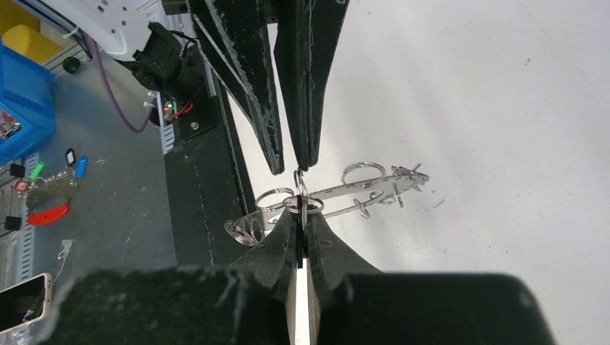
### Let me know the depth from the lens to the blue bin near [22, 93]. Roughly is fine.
About 661mm from the camera.

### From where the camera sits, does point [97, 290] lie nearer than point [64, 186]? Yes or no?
Yes

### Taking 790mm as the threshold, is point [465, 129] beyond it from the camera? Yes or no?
No

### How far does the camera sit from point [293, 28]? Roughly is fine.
Roughly 117mm.

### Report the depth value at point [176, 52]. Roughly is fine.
About 491mm from the camera.

